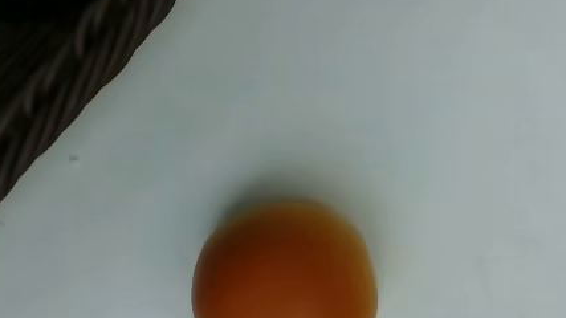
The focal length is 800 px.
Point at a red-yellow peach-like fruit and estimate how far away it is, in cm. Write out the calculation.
Position in the image: (284, 292)
Edges: (192, 294), (377, 294)
Size in the image = 377 - 192 = 185 px
True size ≈ 6.5 cm
Depth = focal length * true size / size in the image = 800 * 6.5 / 185 = 28.1 cm
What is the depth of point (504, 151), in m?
0.300
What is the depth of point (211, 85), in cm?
31.8
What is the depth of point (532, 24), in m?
0.286
